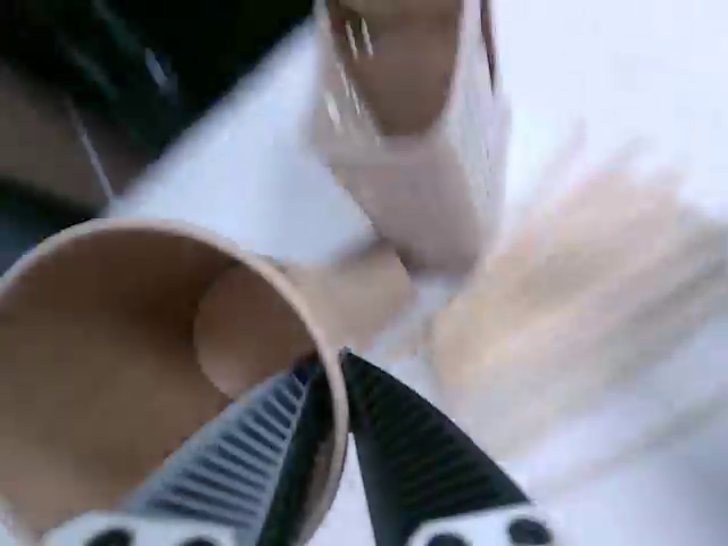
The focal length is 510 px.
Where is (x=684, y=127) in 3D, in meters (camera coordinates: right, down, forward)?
(0.211, -0.096, 0.338)

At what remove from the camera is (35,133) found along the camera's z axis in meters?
1.08

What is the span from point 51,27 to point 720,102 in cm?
172.7

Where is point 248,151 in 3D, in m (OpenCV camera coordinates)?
(-0.101, -0.107, 0.451)

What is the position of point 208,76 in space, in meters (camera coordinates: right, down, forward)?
(-0.222, -0.284, 0.741)

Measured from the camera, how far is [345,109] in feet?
0.92

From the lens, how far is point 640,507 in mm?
284

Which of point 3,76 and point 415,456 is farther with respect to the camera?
point 3,76

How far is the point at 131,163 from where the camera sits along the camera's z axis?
136.5cm

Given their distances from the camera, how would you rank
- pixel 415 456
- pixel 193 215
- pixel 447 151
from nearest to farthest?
pixel 415 456 < pixel 447 151 < pixel 193 215

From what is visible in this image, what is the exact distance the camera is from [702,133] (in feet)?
1.09

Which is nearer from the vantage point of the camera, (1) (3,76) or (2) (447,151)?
(2) (447,151)

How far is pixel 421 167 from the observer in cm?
24.3

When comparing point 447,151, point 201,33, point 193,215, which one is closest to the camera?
point 447,151

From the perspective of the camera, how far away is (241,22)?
2.266 ft

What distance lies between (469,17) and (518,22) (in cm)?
20.6

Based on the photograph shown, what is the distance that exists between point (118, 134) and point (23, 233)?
1.863ft

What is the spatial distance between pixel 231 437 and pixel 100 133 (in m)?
1.46

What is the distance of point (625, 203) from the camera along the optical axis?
1.097 feet

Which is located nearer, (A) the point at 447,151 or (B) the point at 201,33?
(A) the point at 447,151

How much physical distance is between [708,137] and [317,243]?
27.5cm

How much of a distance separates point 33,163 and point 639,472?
1.11 meters

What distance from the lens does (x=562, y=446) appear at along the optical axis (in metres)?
0.31
